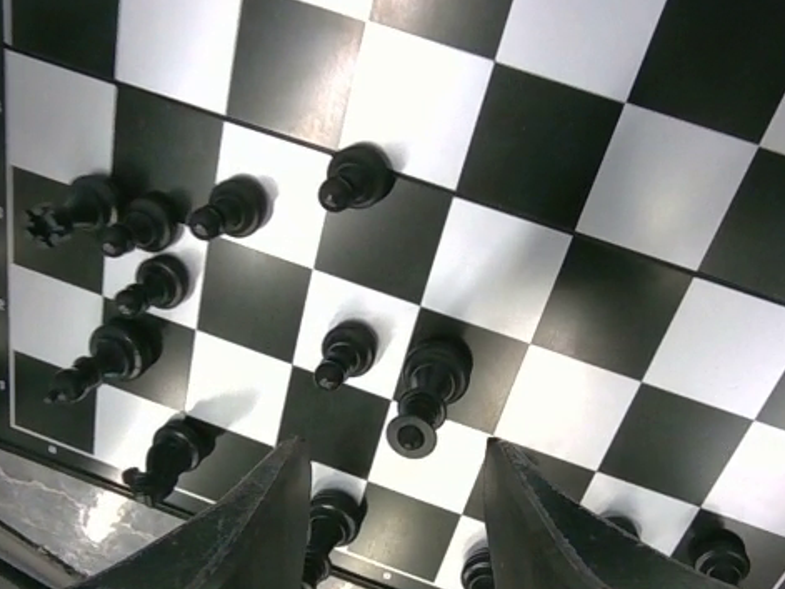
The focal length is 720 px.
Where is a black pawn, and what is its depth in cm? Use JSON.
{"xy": [357, 186], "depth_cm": 17.6}
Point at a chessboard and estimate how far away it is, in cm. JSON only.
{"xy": [739, 219], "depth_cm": 17.0}
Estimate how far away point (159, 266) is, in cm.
20.5
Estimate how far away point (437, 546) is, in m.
0.236
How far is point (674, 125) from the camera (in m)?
0.164
